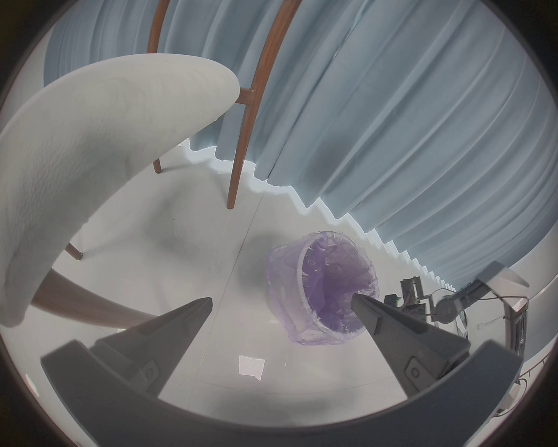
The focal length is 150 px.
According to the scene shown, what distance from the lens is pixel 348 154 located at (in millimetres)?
455

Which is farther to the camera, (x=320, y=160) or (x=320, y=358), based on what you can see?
(x=320, y=160)

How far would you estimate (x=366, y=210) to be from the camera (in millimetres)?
736

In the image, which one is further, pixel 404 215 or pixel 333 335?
pixel 404 215

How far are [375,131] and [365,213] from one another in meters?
0.420

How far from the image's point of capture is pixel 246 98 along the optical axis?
0.230 metres

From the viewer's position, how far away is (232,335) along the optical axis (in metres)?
0.342

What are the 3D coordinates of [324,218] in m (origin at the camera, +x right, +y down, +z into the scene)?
(0.231, -0.027, 0.751)

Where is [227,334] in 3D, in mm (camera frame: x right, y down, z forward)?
(-141, 302, 338)

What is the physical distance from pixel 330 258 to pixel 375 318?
1.051ft

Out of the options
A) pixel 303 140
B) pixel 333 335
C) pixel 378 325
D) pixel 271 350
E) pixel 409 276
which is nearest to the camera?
pixel 378 325

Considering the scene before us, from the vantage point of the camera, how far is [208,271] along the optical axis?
40.9 centimetres

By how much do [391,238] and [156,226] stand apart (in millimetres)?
1123

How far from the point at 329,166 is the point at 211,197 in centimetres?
46.5

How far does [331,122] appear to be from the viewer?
1.531 feet

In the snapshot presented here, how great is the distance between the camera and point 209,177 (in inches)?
23.03

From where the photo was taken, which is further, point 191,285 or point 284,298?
point 191,285

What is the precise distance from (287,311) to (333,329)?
0.089 m

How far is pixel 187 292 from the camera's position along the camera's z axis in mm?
354

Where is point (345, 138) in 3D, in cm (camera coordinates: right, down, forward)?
(22.9, -29.1, 45.2)

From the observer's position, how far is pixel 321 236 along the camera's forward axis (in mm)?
322

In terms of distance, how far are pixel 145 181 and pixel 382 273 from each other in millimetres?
1220

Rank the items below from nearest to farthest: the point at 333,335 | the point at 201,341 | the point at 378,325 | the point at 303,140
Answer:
1. the point at 378,325
2. the point at 333,335
3. the point at 201,341
4. the point at 303,140
